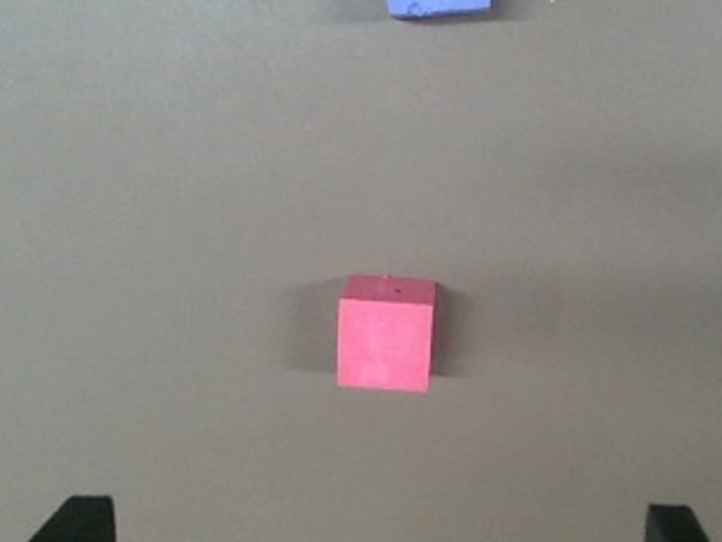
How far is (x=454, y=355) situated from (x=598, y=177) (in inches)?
6.32

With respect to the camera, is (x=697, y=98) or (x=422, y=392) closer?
(x=697, y=98)

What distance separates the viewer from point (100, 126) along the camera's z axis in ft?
2.049

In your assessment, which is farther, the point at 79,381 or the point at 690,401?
the point at 79,381

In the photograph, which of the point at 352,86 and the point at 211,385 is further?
the point at 211,385

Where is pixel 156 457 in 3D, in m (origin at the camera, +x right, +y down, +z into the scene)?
(-0.148, 0.135, 0.680)

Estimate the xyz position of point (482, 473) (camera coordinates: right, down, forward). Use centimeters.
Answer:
(9.0, 14.7, 65.8)

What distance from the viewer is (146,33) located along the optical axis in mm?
606

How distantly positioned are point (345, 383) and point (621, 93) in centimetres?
26.5

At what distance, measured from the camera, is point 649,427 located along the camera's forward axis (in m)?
0.636

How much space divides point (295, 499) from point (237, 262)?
18.2 centimetres

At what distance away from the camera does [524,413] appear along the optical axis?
0.643 m

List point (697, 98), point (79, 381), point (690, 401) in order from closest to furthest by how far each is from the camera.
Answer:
point (697, 98) < point (690, 401) < point (79, 381)

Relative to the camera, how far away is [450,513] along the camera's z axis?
66.8cm

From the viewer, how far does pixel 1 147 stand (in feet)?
2.084

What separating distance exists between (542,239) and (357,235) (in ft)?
0.420

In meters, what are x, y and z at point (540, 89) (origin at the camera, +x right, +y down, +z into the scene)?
(0.121, -0.122, 0.588)

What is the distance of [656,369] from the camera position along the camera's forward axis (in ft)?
2.052

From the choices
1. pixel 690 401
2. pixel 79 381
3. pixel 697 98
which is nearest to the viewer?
pixel 697 98

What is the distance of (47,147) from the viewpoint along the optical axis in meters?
0.632

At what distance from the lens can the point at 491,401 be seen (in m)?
0.644

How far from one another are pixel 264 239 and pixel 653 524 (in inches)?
19.80

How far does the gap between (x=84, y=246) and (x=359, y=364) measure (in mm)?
216
